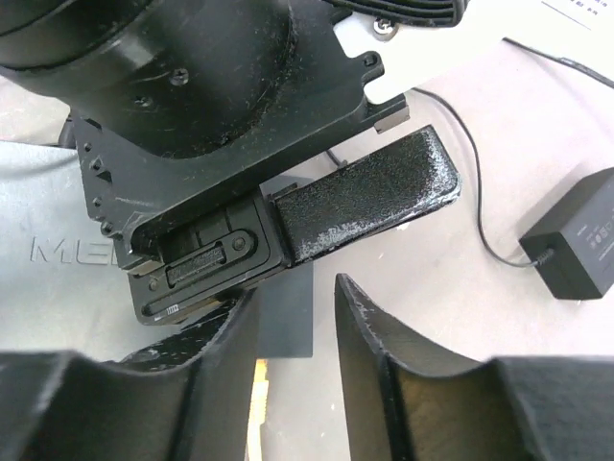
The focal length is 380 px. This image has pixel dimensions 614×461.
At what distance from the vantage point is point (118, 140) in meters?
0.11

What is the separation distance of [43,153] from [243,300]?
0.491 ft

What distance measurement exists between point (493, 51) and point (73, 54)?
0.35m

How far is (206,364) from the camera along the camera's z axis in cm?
6.9

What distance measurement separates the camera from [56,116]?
20.1cm

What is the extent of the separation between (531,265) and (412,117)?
0.14 m

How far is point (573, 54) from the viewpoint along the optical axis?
1.177 ft

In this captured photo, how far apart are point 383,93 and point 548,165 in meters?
0.30

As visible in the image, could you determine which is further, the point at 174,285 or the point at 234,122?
the point at 174,285

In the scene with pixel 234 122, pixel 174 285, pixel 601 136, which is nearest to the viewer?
pixel 234 122

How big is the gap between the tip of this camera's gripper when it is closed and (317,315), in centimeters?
8.6

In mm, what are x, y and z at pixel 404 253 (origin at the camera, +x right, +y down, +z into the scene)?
(67, 13, 258)

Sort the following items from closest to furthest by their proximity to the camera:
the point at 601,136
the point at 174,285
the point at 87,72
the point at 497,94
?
the point at 87,72 → the point at 174,285 → the point at 497,94 → the point at 601,136

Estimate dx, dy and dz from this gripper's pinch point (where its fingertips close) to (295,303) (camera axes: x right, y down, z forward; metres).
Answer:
(-0.002, 0.018, 0.058)

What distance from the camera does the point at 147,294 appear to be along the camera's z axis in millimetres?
113

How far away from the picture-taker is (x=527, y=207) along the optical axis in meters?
0.30

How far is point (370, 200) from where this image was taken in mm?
103

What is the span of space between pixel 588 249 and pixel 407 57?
253 millimetres

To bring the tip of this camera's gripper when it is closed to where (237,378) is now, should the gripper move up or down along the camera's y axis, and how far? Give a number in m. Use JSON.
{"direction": "down", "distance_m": 0.017}

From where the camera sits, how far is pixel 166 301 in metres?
0.11

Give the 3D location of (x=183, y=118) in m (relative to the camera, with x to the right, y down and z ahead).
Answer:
(-0.027, -0.025, 0.082)

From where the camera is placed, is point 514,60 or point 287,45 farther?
point 514,60

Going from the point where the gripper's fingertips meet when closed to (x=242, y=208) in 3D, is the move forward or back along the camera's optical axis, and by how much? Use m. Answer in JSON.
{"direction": "back", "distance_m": 0.040}

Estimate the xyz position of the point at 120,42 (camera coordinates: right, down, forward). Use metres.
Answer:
(-0.030, -0.031, 0.060)

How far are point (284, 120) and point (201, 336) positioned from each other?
5.5 centimetres

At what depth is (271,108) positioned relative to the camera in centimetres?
9.2
